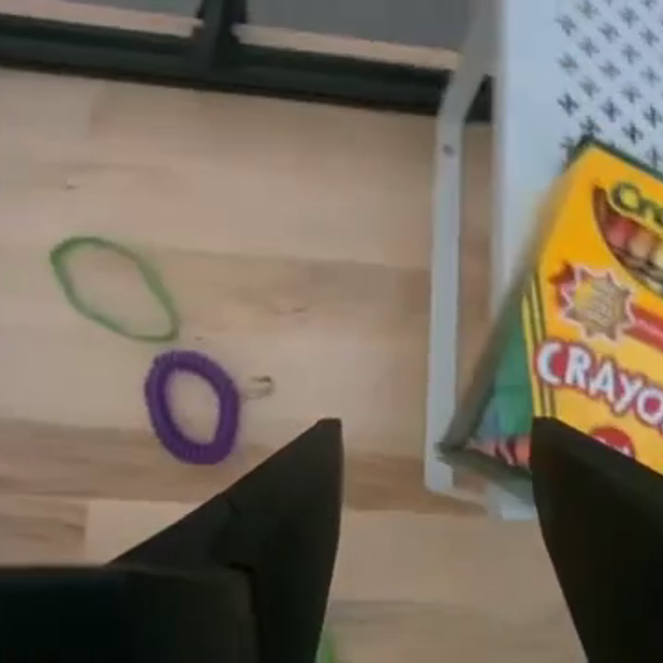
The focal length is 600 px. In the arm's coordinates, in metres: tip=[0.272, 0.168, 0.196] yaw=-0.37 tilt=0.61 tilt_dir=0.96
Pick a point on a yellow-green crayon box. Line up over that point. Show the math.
Yellow-green crayon box: pixel (634, 341)
Spot straight below the gripper: (345, 470)
Offset right in the image ≈ 0.063 m
Offset up in the image ≈ 0.030 m
Image right, in the arm's axes = (cos(yaw), sin(yaw)) = (cos(-0.37), sin(-0.37)) = (0.932, -0.362)
Image up, in the arm's axes = (-sin(yaw), cos(yaw)) = (0.362, 0.932)
Move = offset right × image right + offset up × image up = 0.063 × (0.932, -0.362) + 0.030 × (0.362, 0.932) = (0.070, 0.005) m
Target = tip + move = (0.272, 0.168) + (0.070, 0.005) = (0.342, 0.173) m
Length of the move = √(0.070² + 0.005²) = 0.070 m
Lined up already (within 0.02 m)? 0.070 ≥ 0.02, so no
